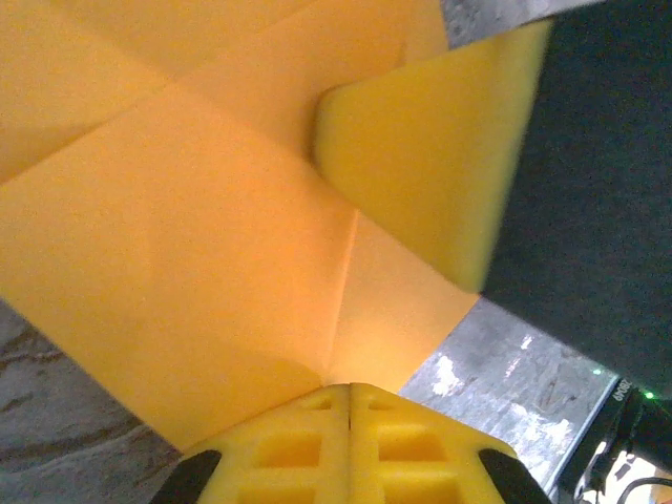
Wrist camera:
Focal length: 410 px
Prompt: Depth to the surface at (266, 137), please. Give it in mm.
Response: 73 millimetres

Prompt: How far back from the lens is the surface at (138, 243)? Give it in mm.
Response: 63 millimetres

Prompt: Find the distance between the surface at (634, 389) and the camera. Give it in mm.
Response: 298 millimetres

Prompt: Determine whether the surface at (48, 309) is positioned farther from the camera than the surface at (249, 295). Reply YES or NO.
Response: NO

Prompt: what depth is the surface at (123, 317) at
Give it in mm.
Response: 65 millimetres

